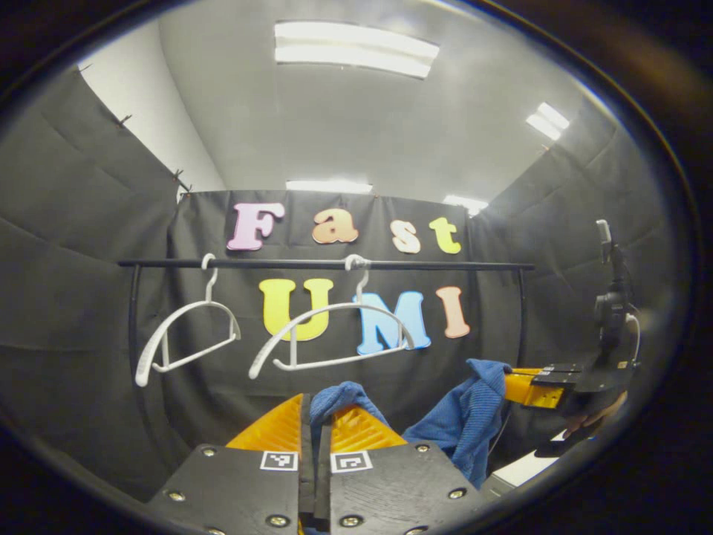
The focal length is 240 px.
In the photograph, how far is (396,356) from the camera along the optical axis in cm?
91.4

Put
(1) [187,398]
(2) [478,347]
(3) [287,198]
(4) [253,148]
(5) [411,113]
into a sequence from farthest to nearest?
1. (4) [253,148]
2. (5) [411,113]
3. (3) [287,198]
4. (2) [478,347]
5. (1) [187,398]

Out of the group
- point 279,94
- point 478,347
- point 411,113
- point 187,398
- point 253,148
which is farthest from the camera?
point 253,148

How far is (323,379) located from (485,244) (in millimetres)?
1323

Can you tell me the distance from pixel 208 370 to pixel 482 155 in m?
3.246

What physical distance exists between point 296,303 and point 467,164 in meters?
2.679

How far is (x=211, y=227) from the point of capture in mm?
1081

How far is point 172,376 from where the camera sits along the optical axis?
695 mm

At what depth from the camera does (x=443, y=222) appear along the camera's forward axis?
141.8cm

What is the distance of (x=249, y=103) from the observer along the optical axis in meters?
1.542

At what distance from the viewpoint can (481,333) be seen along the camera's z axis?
1077 mm

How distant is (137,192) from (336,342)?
48.28 inches

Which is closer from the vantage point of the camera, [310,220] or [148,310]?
[148,310]

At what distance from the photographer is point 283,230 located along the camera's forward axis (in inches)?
46.15

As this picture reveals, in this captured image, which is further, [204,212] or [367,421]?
[204,212]

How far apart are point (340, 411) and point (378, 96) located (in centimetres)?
238.3

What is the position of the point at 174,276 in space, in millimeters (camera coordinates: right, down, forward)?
(-872, 47, 902)

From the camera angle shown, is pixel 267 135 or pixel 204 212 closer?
pixel 204 212

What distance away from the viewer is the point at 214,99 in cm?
137.8

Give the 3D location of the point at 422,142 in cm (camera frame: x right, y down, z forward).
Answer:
(77.8, -149.4, 216.5)

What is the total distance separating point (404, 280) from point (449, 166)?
7.215 ft

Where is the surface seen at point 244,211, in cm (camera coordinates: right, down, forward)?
(-59.8, -35.5, 116.0)

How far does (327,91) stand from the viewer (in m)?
1.542
